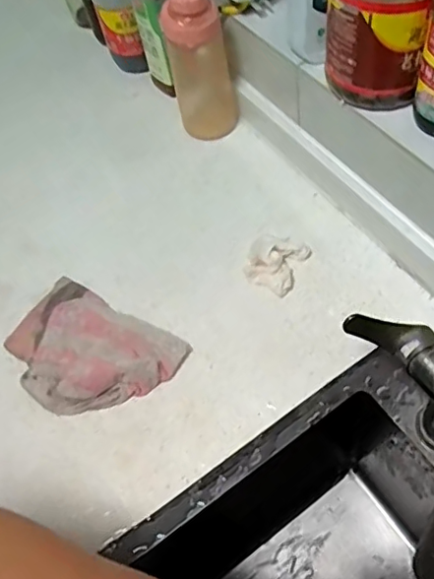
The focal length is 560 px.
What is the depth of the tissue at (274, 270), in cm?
62.7
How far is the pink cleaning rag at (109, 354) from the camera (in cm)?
56.8
